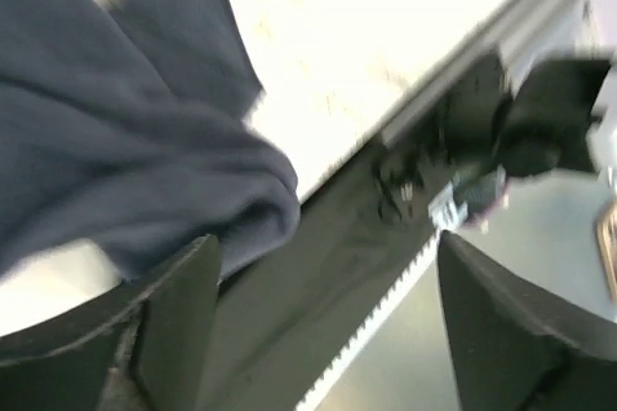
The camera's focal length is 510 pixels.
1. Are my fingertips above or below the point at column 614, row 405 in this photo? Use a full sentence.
The fingertips appear above the point at column 614, row 405 in the photo.
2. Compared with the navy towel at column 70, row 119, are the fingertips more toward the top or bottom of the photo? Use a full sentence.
The fingertips are nearer the bottom of the photo than the navy towel at column 70, row 119.
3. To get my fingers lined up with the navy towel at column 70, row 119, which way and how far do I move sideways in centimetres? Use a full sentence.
Compared with the fingertips, the navy towel at column 70, row 119 sits off to the side by 12.8 centimeters to the left.
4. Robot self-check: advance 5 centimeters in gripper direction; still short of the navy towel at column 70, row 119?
Yep.
